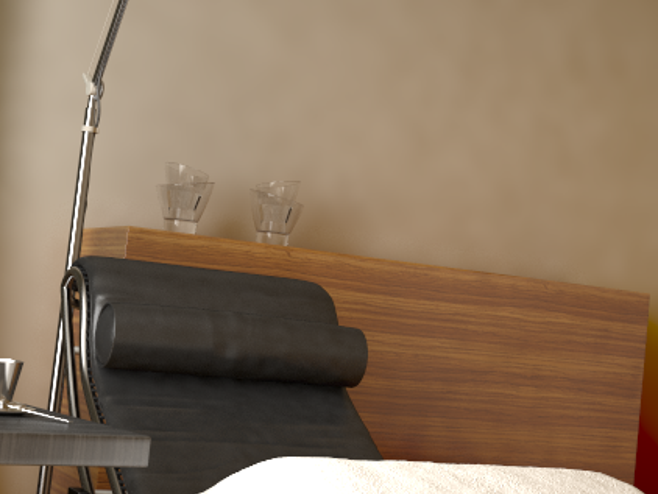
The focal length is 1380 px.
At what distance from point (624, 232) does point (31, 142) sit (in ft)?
6.71

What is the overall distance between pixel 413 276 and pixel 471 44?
3.23 feet

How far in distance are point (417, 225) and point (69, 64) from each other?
1190mm

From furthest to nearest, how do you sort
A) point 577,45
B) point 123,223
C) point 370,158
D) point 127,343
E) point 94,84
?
1. point 577,45
2. point 370,158
3. point 123,223
4. point 94,84
5. point 127,343

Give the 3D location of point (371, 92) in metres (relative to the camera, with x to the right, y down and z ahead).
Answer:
(0.14, -0.48, 4.32)

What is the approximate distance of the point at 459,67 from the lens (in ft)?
14.6

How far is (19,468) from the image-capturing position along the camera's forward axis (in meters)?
3.86

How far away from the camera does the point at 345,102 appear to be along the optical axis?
4.28 m

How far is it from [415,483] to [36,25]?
238 cm

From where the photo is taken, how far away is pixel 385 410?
3839 mm

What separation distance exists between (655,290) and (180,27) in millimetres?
1921

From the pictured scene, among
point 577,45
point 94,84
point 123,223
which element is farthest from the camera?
point 577,45

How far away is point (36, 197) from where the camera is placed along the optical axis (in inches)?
153

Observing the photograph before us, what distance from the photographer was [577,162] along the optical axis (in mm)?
4656

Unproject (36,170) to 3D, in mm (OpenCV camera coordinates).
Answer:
(-798, -212, 3880)

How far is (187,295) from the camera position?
9.76 ft

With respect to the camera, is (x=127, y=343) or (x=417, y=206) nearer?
(x=127, y=343)

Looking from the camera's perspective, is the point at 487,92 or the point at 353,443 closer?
the point at 353,443

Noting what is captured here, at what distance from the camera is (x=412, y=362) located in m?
3.88

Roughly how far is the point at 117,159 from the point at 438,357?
1069 mm

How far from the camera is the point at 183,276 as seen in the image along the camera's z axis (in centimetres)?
302

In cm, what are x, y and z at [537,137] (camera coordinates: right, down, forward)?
(70, -37, 458)

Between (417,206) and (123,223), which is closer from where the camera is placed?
(123,223)
